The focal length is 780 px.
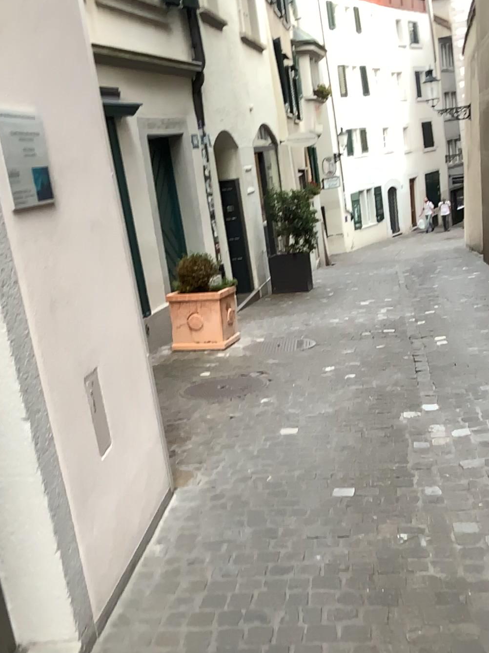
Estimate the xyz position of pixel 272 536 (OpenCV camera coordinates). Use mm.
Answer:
(118, 880, 3219)

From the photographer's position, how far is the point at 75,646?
245 cm

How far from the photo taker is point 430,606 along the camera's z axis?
2.56 meters

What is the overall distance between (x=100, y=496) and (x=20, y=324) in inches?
32.1

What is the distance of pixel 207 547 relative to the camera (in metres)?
3.20

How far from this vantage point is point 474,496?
340 centimetres

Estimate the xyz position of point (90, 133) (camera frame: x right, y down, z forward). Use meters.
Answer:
(-0.63, -0.78, 3.24)

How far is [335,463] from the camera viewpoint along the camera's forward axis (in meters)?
4.00

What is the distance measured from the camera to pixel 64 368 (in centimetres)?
266

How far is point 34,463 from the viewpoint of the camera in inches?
92.2

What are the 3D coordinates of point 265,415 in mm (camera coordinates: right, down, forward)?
(134, 570, 4952)

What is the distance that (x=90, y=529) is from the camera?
8.83 feet

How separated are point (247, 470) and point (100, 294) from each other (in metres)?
1.38

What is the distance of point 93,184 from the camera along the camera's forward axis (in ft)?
10.7
